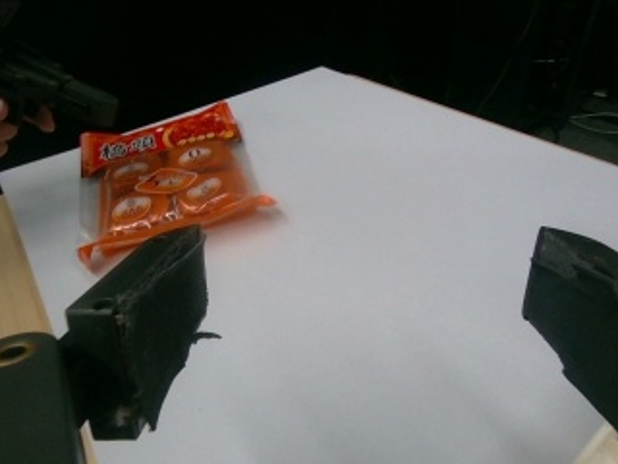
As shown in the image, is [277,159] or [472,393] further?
[277,159]

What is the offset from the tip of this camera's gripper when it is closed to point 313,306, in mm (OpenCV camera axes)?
(-9, 48, 198)

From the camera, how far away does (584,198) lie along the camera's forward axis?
37.7 centimetres

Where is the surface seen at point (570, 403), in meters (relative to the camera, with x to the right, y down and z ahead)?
(0.150, 0.098, 0.233)

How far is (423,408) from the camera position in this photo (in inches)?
9.46

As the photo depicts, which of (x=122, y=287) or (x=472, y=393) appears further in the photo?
(x=472, y=393)

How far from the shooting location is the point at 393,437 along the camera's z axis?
22.9 cm

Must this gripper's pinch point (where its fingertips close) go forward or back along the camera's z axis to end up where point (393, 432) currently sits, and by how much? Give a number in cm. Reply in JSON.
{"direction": "forward", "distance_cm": 12.0}

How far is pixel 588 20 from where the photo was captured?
1317 mm

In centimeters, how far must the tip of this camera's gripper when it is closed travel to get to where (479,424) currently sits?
17.6

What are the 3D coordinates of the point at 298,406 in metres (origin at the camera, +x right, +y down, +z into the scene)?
(-0.006, 0.104, 0.250)

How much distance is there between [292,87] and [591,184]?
438 millimetres

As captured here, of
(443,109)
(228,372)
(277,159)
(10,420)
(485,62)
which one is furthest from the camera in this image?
(485,62)

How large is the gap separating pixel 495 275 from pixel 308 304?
14.4cm

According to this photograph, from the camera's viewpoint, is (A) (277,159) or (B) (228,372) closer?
(B) (228,372)

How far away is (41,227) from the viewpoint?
16.57 inches

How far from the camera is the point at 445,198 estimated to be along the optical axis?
39.7cm

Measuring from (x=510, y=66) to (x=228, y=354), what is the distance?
1.538 m

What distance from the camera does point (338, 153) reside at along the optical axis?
48.2 centimetres

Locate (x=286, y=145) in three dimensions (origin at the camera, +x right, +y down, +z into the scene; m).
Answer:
(-0.026, -0.103, 0.507)

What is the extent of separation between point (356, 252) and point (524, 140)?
269 mm

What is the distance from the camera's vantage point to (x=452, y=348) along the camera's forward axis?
0.269 meters

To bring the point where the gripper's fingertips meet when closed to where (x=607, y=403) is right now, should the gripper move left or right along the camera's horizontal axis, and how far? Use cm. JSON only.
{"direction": "right", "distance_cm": 3.9}

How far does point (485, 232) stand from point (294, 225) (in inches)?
6.60

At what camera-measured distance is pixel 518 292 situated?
300 millimetres

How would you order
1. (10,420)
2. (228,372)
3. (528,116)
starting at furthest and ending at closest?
1. (528,116)
2. (228,372)
3. (10,420)

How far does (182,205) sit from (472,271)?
25.8cm
